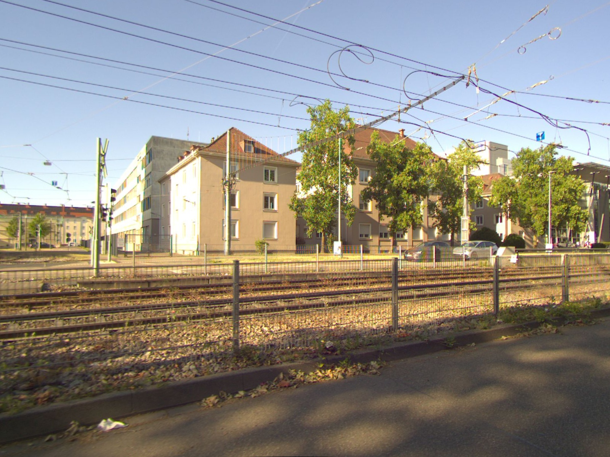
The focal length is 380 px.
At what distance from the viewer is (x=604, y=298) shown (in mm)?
8445

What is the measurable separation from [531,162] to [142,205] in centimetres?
6427

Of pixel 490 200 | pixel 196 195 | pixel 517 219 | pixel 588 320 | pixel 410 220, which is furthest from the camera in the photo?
pixel 490 200

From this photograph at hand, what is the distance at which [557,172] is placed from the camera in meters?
57.9

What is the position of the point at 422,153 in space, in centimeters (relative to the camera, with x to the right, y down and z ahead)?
(1374, -844, 4446)

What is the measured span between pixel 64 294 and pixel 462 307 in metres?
8.45

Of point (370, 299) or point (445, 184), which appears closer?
point (370, 299)

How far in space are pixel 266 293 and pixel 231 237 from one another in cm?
3042

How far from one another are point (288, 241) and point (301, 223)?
17.5 ft

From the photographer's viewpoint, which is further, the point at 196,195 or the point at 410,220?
the point at 410,220

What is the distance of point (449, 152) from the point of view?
5225 centimetres

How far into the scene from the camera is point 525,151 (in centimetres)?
5884

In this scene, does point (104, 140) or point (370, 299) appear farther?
point (104, 140)

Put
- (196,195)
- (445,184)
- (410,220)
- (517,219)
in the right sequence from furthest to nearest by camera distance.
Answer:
(517,219), (445,184), (410,220), (196,195)

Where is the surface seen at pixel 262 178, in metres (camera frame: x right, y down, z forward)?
(-4.69, -5.29, 41.05)

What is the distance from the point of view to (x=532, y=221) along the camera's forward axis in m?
57.5

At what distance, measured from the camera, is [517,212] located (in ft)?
201

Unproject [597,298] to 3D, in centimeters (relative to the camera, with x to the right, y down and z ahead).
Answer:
(642, 149, 841)

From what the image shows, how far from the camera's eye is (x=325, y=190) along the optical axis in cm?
3828

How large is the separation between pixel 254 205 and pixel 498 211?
48560 mm

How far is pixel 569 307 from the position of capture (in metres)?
7.26

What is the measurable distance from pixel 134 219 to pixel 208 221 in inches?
1770

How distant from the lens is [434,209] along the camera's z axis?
51842 millimetres
